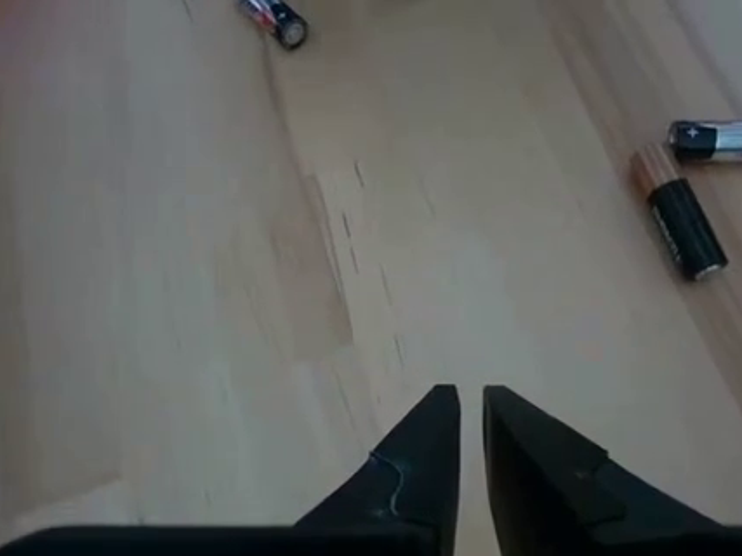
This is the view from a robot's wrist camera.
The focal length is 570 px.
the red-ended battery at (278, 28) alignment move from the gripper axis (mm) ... left 68; up 86
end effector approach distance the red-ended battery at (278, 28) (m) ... 0.168
